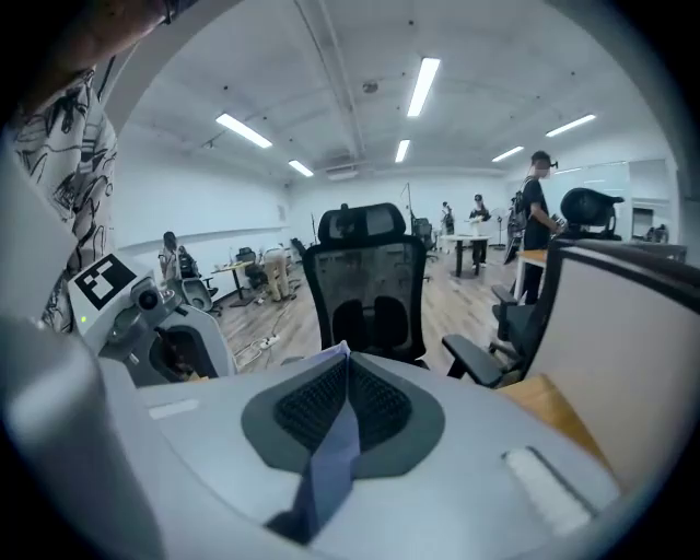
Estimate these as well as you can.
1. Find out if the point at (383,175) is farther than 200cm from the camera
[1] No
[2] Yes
2
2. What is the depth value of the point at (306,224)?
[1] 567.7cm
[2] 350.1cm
1
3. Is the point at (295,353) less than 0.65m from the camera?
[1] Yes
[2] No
2
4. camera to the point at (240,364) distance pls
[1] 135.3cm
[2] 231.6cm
1
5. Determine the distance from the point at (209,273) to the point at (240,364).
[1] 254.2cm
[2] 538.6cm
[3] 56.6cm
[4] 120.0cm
1
